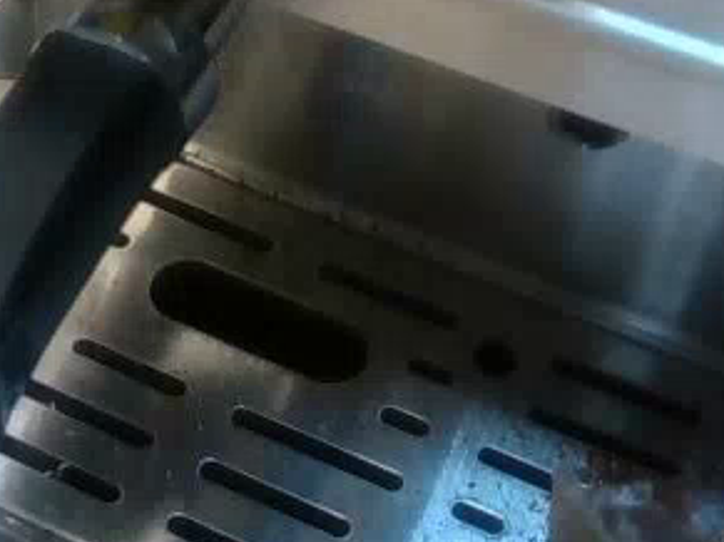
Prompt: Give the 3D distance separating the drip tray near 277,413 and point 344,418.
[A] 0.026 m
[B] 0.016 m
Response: B

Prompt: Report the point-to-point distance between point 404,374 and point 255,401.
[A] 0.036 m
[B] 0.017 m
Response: A

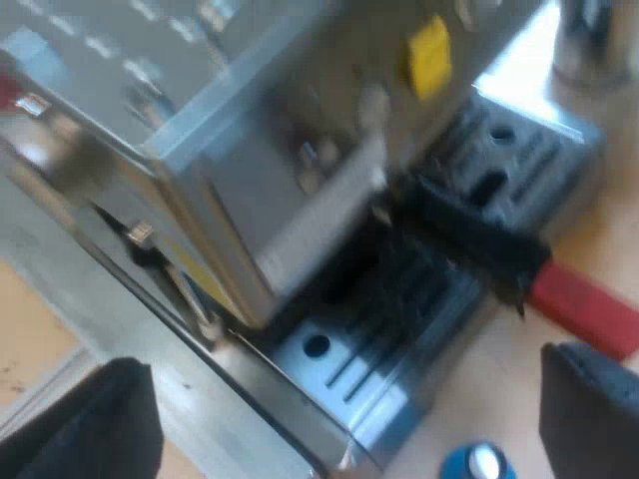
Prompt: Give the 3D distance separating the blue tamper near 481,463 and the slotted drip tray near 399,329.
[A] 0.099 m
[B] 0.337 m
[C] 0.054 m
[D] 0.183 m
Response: A

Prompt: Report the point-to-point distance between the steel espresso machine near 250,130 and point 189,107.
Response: 0.022 m.

